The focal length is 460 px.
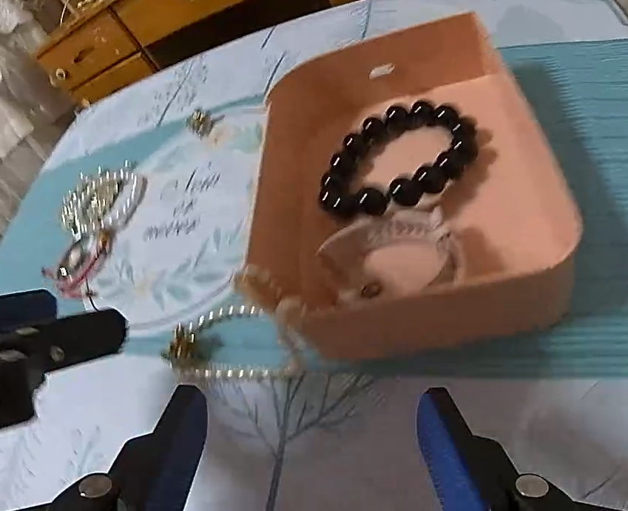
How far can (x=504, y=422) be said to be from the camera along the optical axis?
0.495 feet

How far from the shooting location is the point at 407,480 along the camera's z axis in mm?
153

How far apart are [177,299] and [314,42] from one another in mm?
267

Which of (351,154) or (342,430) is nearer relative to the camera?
(342,430)

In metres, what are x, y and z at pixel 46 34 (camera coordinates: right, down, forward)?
(-0.856, -0.732, 1.157)

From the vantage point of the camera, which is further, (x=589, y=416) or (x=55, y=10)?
(x=55, y=10)

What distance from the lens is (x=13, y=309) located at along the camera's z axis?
0.595 feet

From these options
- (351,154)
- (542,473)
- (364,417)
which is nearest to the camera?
(542,473)

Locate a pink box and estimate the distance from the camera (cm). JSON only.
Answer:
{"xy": [438, 326], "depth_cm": 16.6}

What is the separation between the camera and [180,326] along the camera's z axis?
248 millimetres

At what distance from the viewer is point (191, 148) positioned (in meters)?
0.362

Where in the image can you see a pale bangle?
(385, 252)

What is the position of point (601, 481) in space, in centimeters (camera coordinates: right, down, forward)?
(10.2, 7.7, 12.2)

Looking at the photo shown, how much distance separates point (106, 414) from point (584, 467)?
0.245 meters

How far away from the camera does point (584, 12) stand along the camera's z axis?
0.268 metres

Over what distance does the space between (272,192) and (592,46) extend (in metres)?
0.242

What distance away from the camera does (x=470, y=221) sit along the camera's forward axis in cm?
20.7

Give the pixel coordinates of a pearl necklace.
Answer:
(245, 318)

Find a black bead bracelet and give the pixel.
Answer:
(402, 169)

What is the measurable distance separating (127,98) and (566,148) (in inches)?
19.98

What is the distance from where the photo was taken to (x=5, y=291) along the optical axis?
0.388 meters
